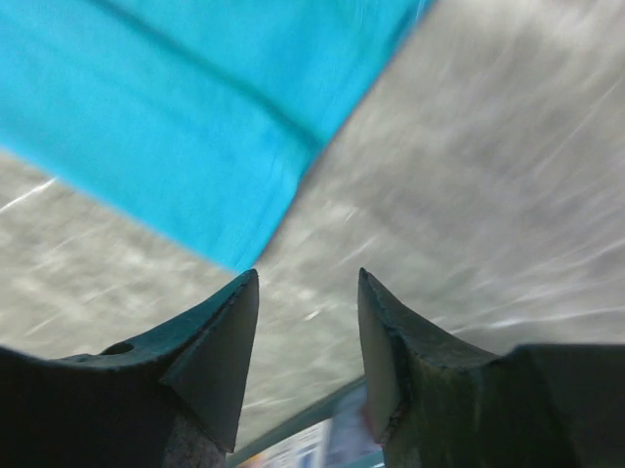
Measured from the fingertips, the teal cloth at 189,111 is 10.0 cm away.
